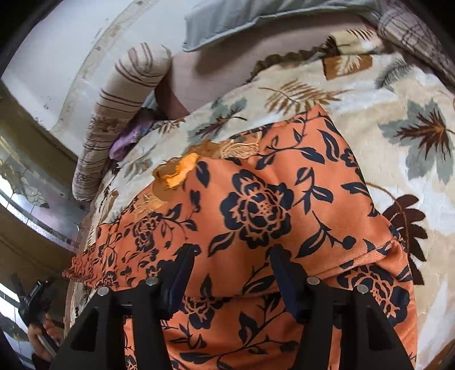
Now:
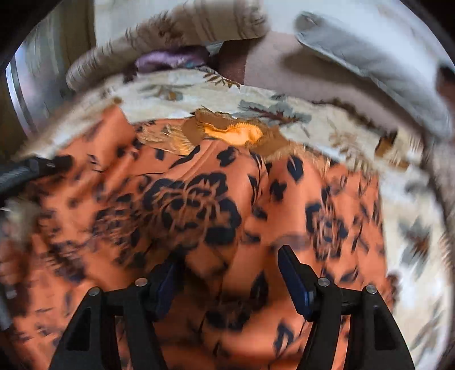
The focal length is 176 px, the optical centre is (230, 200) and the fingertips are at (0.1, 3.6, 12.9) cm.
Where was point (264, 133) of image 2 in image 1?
[199, 153]
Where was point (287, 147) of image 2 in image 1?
[218, 150]
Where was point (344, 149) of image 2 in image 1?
[283, 104]
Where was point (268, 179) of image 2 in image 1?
[187, 195]
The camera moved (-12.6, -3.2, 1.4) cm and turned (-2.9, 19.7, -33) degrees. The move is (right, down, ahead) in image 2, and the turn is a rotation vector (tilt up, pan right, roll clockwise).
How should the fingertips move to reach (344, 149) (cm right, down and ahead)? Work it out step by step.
In image 1: (283, 104)
Lens distortion: too large to triangulate
Depth ≈ 24.4 cm
Right of the camera ≈ 19.4 cm
Down from the camera ≈ -8.7 cm
From the fingertips = (right, down, depth) - fingertips = (19.4, -8.7, 24.4) - (0.1, 3.6, 12.9) = (19.3, -12.3, 11.5) cm
Between the fingers? no
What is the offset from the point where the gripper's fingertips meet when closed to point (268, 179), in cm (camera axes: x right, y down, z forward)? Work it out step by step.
In image 1: (187, 195)
Lens distortion: small
Corrected for the turn = (187, 195) rotated by (2.9, -19.7, 33) degrees = (132, 140)
Shift in x = 132 - 268 = -136 px
Pixels from centre = 132 - 230 = -98 px
Depth = (focal length × move right - pixels from centre × move ahead) / shift = (176 × (-12.6) - (-98) × 1.4) / (-136) = (-2217.6 - (-137.2)) / (-136) = -2080.4 / (-136) = 15.3 cm
Right of the camera = (x - centre x) × depth / focal length = (268 - 230) × 15.3 / 176 = 3.3 cm
Down from the camera = (y - centre y) × depth / focal length = (179 - 200) × 15.3 / 176 = -1.8 cm
From the fingertips = (right, down, depth) - fingertips = (3.3, -1.8, 15.3) - (0.1, 3.6, 12.9) = (3.2, -5.4, 2.4) cm
Between the fingers? no
